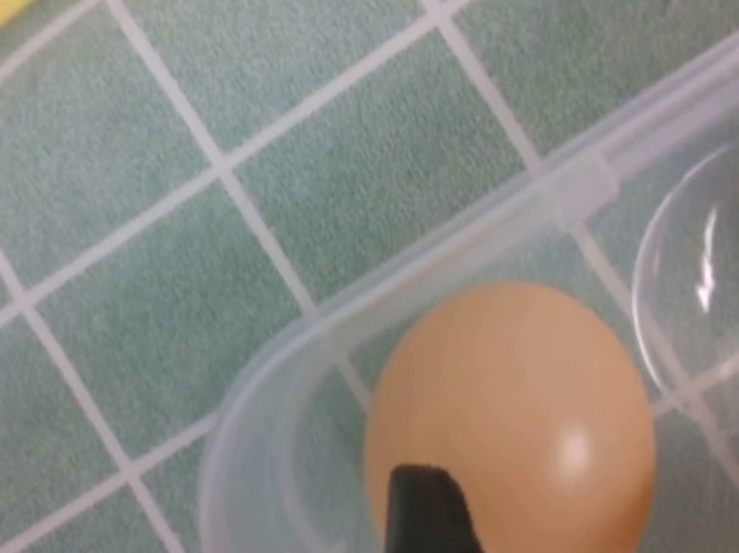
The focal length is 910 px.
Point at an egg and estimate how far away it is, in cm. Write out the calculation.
Location: (510, 389)
Opposite edges: (390, 359), (645, 523)
Size in pixels = sqrt((645 - 390)^2 + (523 - 359)^2) = 303 px
True size ≈ 4.3 cm
Distance = focal length * true size / size in pixels = 910 * 4.3 / 303 = 12.9 cm
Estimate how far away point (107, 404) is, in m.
0.180
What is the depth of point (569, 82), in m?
0.160
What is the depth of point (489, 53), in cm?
16.3
